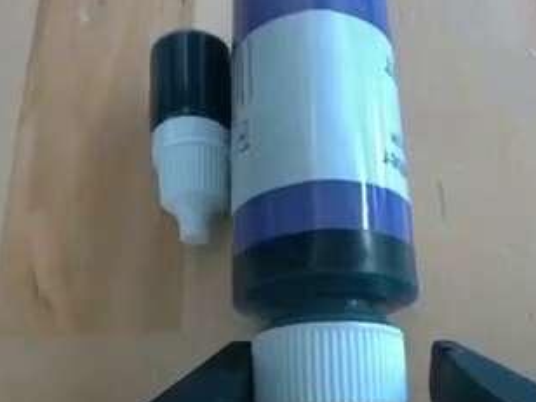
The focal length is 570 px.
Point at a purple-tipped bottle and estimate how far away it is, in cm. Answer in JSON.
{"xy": [324, 251], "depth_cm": 9.2}
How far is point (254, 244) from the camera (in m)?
0.097
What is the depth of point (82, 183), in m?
0.139
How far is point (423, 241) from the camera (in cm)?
13.1
